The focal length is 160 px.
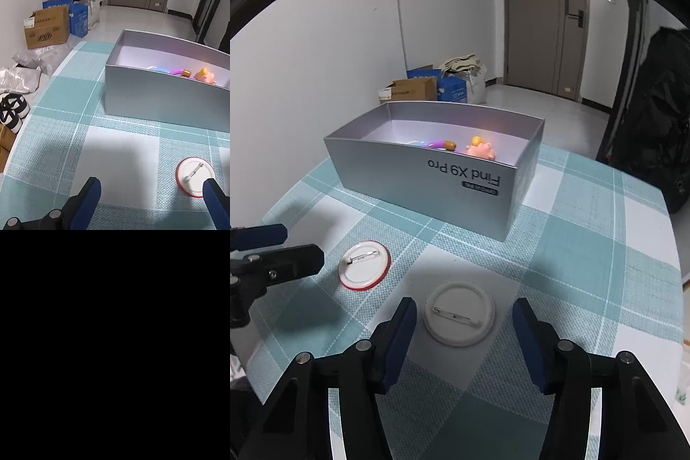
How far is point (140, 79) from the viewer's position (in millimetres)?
136

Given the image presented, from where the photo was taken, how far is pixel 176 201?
0.118m

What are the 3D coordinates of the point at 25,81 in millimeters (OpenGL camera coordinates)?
(-497, 197, -788)

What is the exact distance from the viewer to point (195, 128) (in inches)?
6.66

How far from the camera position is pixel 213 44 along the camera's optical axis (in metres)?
0.957

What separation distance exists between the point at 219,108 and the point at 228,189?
8.4 cm

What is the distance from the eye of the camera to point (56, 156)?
0.476 ft

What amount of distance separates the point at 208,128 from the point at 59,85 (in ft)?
0.639

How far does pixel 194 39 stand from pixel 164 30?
312mm

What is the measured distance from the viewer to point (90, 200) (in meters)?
0.088

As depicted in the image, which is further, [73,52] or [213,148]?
[73,52]

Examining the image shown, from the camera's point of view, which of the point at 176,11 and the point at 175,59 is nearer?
the point at 175,59

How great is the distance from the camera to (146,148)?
0.501 ft

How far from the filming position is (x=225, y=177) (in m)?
0.128

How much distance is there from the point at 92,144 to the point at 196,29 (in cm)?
199.0

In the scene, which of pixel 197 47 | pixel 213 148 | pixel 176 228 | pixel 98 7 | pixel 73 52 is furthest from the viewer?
pixel 98 7

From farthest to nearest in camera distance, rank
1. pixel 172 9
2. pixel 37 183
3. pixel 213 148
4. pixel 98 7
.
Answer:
pixel 172 9 → pixel 98 7 → pixel 213 148 → pixel 37 183

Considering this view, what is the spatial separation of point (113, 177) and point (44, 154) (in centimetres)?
7.1

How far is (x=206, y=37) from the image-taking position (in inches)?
42.66

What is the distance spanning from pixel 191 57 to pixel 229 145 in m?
0.130

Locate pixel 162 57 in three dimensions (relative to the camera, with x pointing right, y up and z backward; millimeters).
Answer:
(62, 82, -210)

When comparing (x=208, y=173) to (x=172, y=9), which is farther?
(x=172, y=9)

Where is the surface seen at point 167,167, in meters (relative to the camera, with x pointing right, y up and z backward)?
(0.048, -0.049, -0.139)
